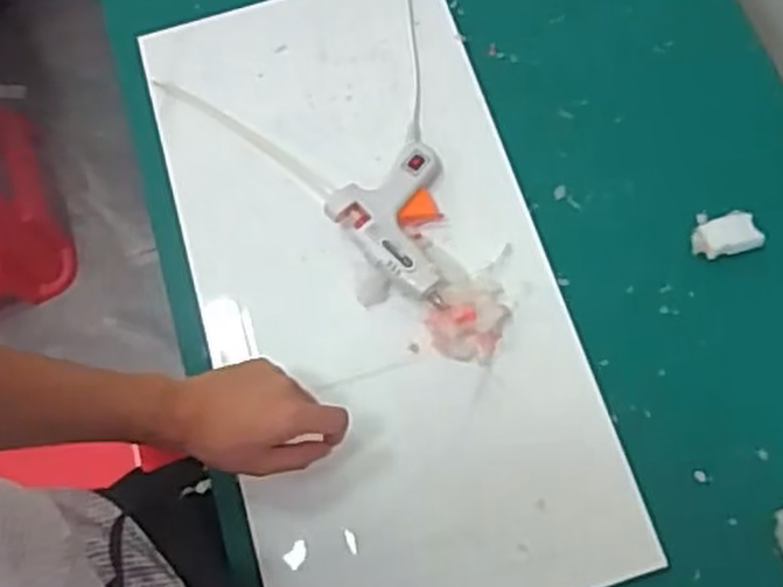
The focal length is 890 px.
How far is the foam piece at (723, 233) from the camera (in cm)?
77.7
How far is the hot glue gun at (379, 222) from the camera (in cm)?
77.1
